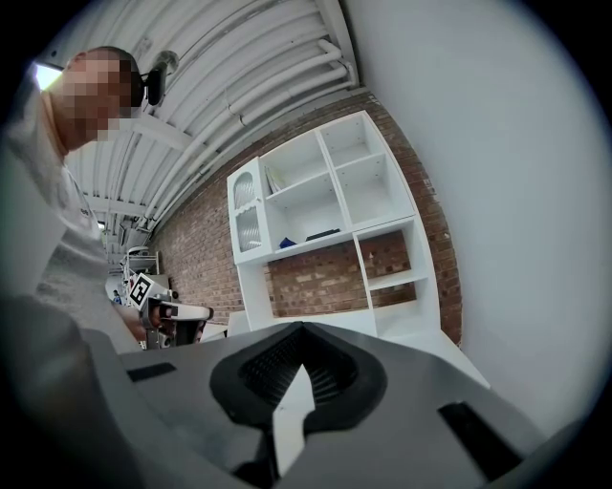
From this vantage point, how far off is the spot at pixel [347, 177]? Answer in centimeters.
From the viewpoint of this photo, the spot at pixel [347, 177] is 71.7 cm away.

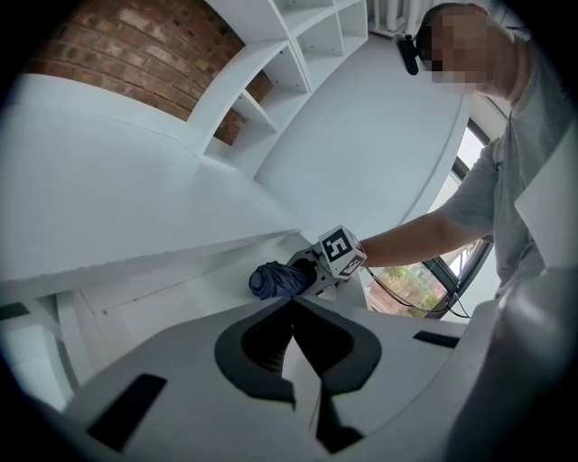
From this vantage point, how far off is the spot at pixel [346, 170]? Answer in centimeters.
From the viewpoint of this photo, the spot at pixel [346, 170] is 73.6 cm away.

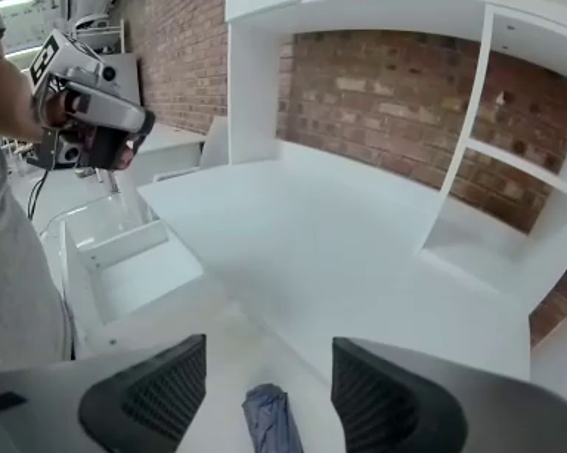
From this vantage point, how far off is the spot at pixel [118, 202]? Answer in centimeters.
From the viewpoint of this photo, the spot at pixel [118, 202] is 205.6 cm away.

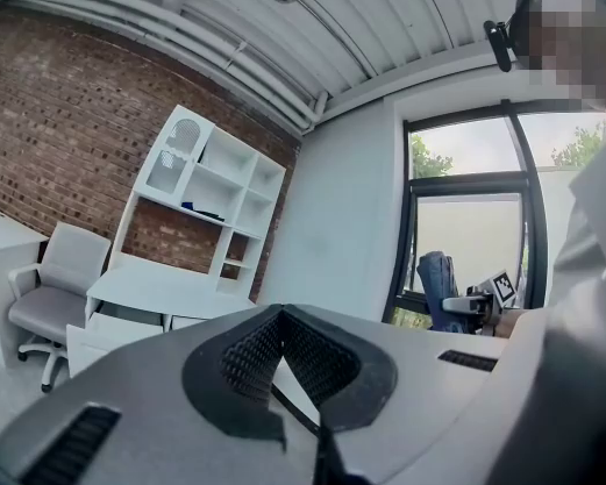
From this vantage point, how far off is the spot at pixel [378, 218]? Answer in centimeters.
From the viewpoint of this photo, the spot at pixel [378, 218] is 112.2 cm away.

